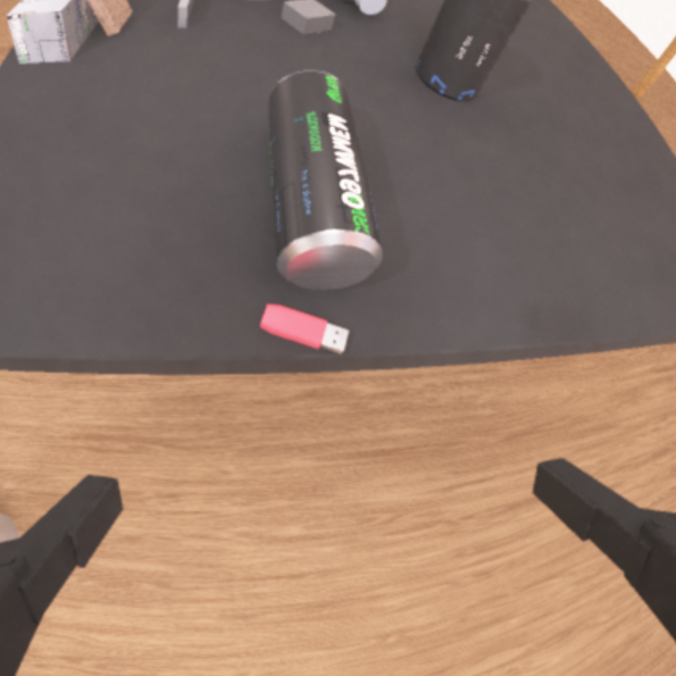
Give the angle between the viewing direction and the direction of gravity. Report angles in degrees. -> Approximately 26°
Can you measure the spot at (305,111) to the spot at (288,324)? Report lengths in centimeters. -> Approximately 11.9 cm
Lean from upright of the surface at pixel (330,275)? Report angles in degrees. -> Approximately 0°
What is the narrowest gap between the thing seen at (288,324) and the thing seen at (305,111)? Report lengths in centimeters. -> Approximately 1.3 cm
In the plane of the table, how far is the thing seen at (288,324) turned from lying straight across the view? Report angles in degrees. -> Approximately 14°
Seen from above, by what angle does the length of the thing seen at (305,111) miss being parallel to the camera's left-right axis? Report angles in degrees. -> Approximately 84°
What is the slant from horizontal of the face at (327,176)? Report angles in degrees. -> Approximately 8°
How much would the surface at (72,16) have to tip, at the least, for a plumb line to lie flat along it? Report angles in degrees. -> Approximately 0°
